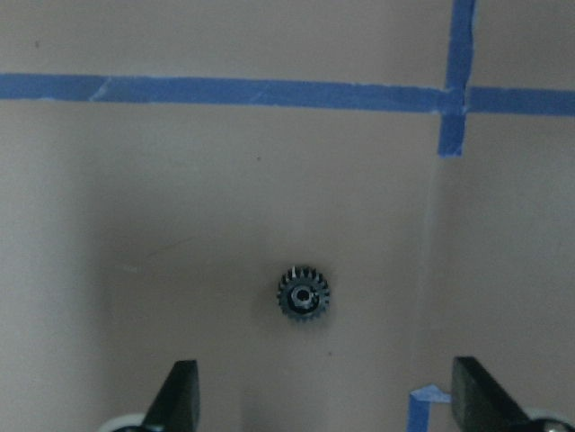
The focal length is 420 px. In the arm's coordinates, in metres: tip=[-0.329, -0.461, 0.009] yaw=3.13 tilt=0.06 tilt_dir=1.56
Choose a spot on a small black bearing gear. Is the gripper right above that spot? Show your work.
Small black bearing gear: pixel (304, 292)
Going straight down, the gripper lands at: (318, 343)
Offset right in the image ~ -0.006 m
Offset up in the image ~ 0.025 m
Image right, in the arm's axes = (cos(yaw), sin(yaw)) = (cos(3.13), sin(3.13)) = (-1.000, 0.012)
Image up, in the arm's axes = (-sin(yaw), cos(yaw)) = (-0.012, -1.000)
Move = offset right * image right + offset up * image up = -0.006 * (-1.000, 0.012) + 0.025 * (-0.012, -1.000) = (0.006, -0.025) m
Goal = tip + move = (-0.329, -0.461) + (0.006, -0.025) = (-0.323, -0.486) m
Length of the move = sqrt(0.006**2 + (-0.025)**2) = 0.026 m
Lined up (within 0.02 m)? 0.026 >= 0.02, so no
